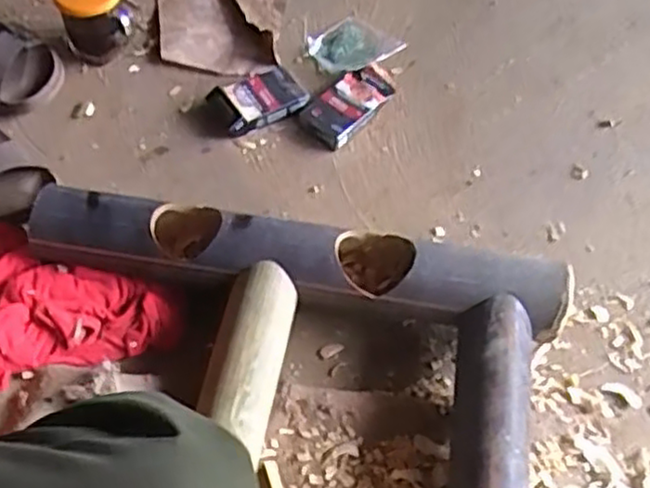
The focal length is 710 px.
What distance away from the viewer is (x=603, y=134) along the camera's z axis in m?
0.861

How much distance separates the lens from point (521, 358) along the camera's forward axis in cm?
61.4

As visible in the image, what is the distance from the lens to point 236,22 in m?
0.900

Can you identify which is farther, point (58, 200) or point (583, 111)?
point (583, 111)

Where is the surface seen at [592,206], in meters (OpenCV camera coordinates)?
(0.286, -0.039, 0.810)

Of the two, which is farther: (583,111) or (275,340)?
(583,111)

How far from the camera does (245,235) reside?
0.649 meters

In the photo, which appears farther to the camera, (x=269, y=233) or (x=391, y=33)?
(x=391, y=33)

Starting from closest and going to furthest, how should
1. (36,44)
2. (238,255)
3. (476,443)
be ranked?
1. (476,443)
2. (238,255)
3. (36,44)

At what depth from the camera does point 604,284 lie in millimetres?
753

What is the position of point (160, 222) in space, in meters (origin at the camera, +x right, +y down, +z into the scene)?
(-0.161, -0.021, 0.687)

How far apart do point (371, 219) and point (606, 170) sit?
0.272m

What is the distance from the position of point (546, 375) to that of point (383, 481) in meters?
0.194

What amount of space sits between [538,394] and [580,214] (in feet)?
0.740

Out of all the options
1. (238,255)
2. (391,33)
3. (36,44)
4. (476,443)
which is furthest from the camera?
(391,33)

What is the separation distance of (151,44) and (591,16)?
0.548 metres

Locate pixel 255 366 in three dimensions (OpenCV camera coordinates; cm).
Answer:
(-5.8, 10.4, 59.2)

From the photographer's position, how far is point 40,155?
738mm

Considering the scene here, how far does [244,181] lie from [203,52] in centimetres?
19.3

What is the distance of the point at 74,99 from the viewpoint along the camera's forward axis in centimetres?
80.2

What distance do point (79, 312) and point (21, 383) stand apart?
84 millimetres

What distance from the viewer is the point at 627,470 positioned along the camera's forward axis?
64.0cm

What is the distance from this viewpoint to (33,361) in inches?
24.49
